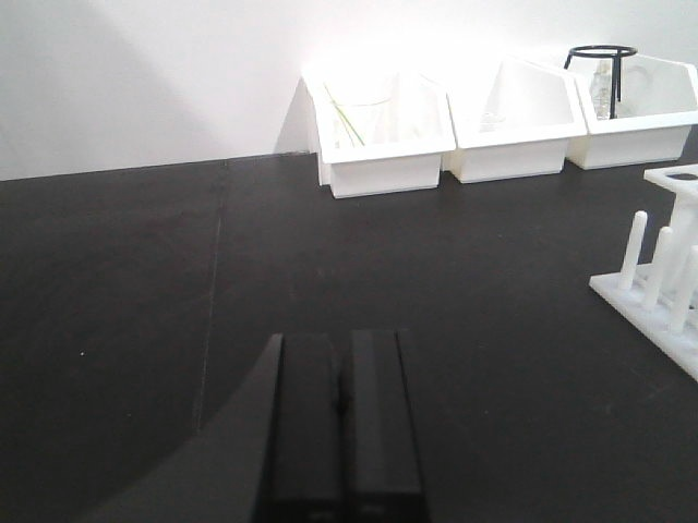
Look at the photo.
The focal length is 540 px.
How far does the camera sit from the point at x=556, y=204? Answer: 60.4 cm
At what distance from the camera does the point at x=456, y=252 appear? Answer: 52.3 cm
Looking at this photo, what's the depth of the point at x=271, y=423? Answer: 8.3 cm
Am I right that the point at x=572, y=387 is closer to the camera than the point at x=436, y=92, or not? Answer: Yep
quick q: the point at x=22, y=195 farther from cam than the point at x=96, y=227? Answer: Yep
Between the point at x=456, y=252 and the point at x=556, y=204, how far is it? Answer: 16.1 cm
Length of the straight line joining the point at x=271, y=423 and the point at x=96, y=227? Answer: 61.4 cm
